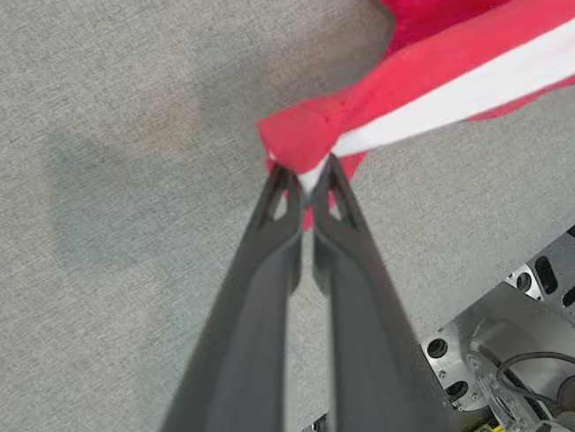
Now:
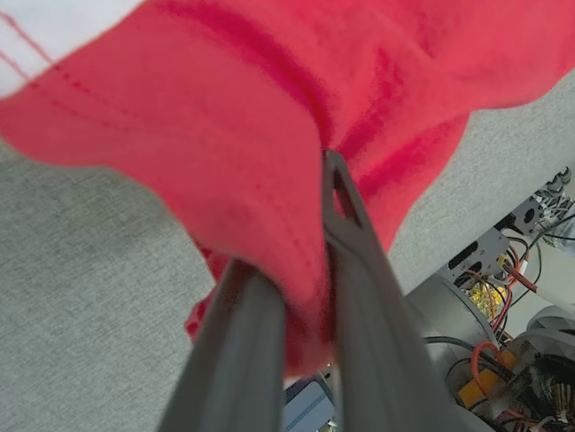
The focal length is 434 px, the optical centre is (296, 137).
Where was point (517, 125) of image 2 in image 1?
[566, 120]
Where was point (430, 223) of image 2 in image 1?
[496, 206]
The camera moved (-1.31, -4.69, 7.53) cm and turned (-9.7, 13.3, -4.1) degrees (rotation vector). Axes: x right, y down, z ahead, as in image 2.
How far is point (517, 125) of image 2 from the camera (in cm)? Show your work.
In image 1: (566, 120)
Lens distortion: small
With the camera's turn undone = (566, 120) rotated by (9.7, -13.3, 4.1) degrees = (448, 65)
Parallax in x = 448 - 517 = -69 px
Pixels from centre = 448 - 296 = 152 px
Depth = (focal length * move right - pixels from centre * move ahead) / parallax = (434 * (-1.31) - 152 * 7.53) / (-69) = (-568.54 - 1144.56) / (-69) = -1713.1 / (-69) = 24.8 cm
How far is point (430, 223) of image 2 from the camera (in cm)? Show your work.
In image 1: (496, 206)
Lens distortion: small
With the camera's turn undone = (496, 206) rotated by (9.7, -13.3, 4.1) degrees = (380, 139)
Parallax in y = 139 - 223 = -84 px
Pixels from centre = 139 - 137 = 2 px
Depth = (focal length * move down - pixels from centre * move ahead) / parallax = (434 * (-4.69) - 2 * 7.53) / (-84) = (-2035.46 - 15.06) / (-84) = -2050.52 / (-84) = 24.4 cm
